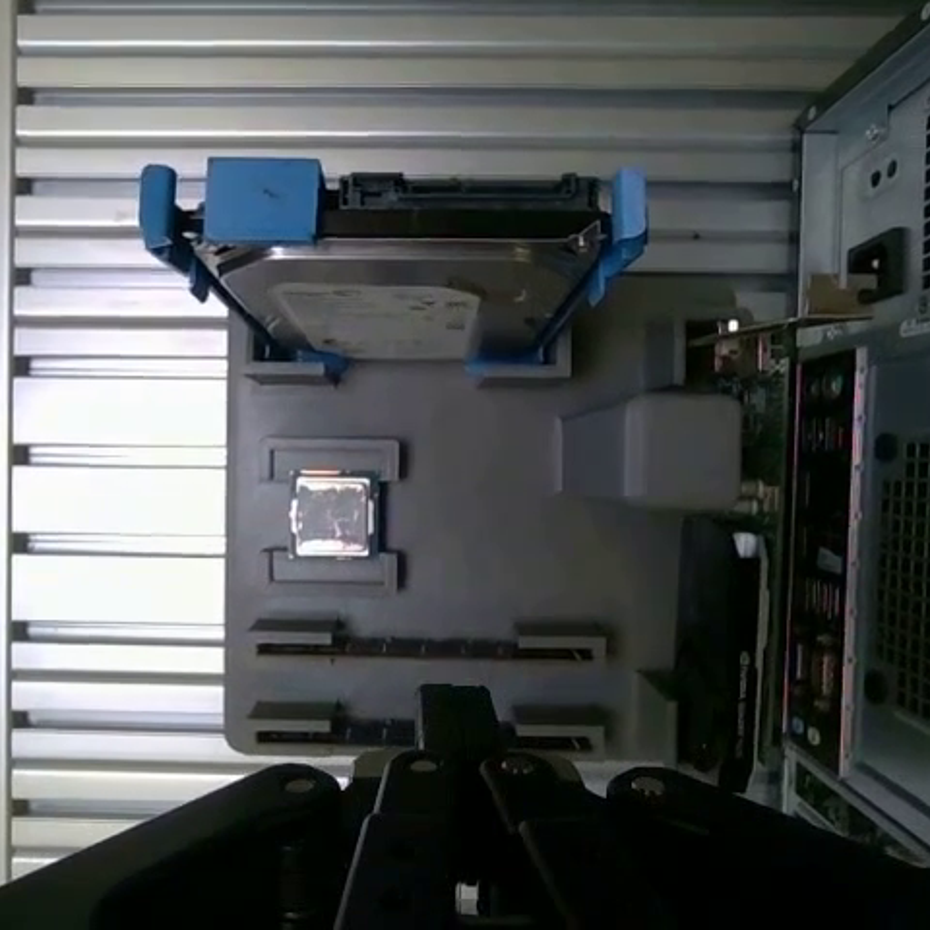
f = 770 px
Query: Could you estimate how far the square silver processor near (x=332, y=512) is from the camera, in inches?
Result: Seen from the camera, the square silver processor near (x=332, y=512) lies at a depth of 12.4 in.
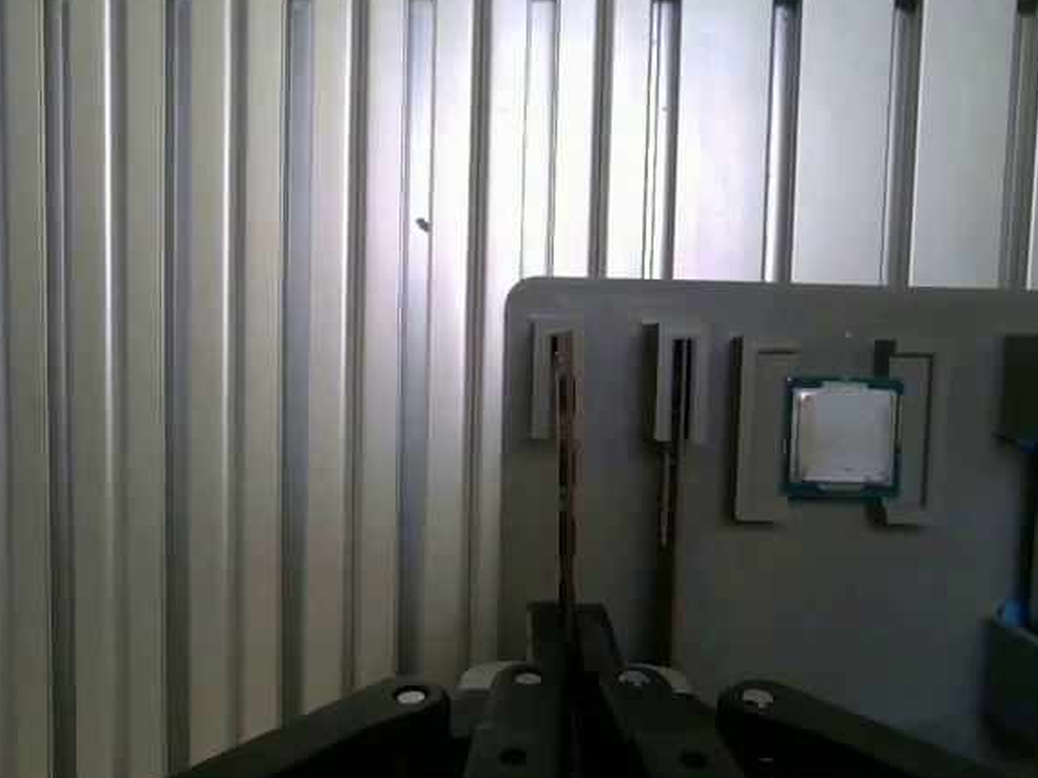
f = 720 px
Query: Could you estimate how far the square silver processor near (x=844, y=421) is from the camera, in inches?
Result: Seen from the camera, the square silver processor near (x=844, y=421) lies at a depth of 8.6 in.
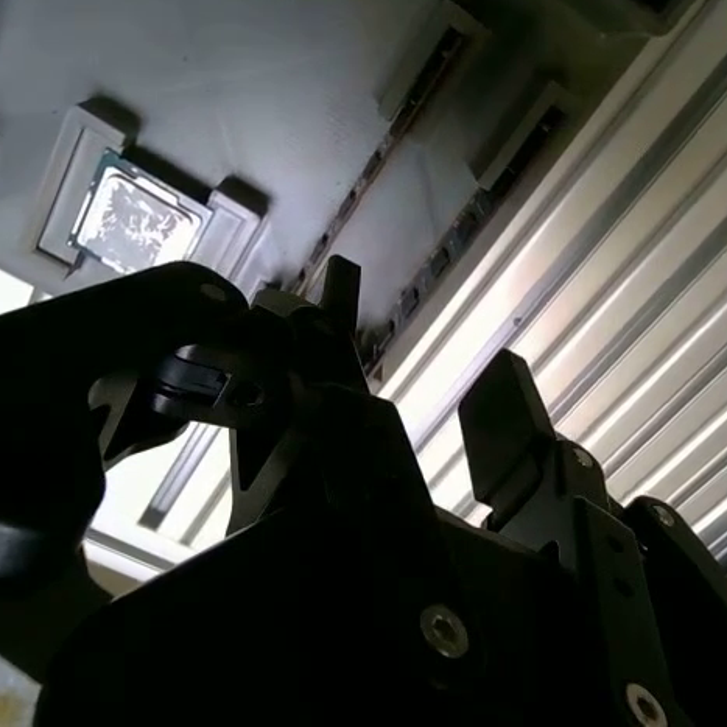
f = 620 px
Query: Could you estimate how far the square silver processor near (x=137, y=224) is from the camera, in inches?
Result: Seen from the camera, the square silver processor near (x=137, y=224) lies at a depth of 8.0 in.
